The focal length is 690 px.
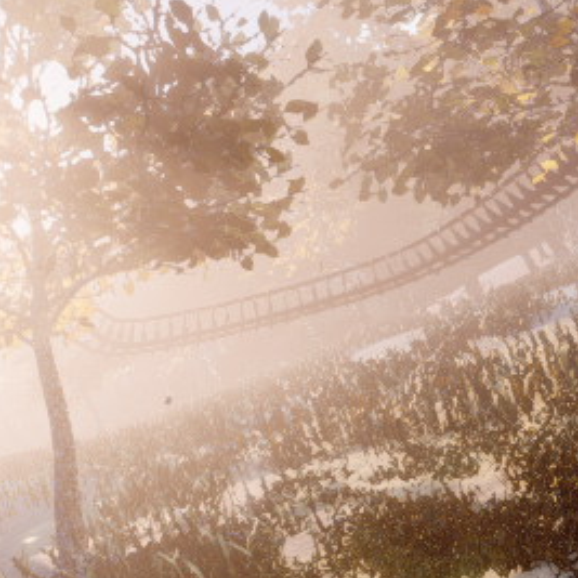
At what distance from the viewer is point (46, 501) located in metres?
21.2

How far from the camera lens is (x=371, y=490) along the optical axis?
1448 centimetres

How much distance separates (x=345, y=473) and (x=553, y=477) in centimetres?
627

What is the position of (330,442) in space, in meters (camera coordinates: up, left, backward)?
(-4.66, -1.07, -20.84)

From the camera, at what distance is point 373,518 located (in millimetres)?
11629

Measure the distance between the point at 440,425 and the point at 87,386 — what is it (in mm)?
34994

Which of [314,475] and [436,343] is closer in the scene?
[314,475]

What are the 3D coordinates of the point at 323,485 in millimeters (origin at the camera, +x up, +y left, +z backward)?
(-4423, -676, -15392)

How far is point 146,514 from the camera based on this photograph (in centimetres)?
1731

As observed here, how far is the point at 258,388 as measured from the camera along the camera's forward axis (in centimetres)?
4383

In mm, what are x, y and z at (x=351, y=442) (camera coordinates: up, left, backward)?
(-4430, -1609, -19919)

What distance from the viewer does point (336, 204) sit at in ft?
190

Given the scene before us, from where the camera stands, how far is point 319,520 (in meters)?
12.9

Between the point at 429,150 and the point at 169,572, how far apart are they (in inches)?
740

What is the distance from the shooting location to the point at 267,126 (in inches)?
458

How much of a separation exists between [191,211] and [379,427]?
1021cm

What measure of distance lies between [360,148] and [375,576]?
5055 cm

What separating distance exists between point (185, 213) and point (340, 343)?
152 feet

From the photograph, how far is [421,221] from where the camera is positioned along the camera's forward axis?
7243cm
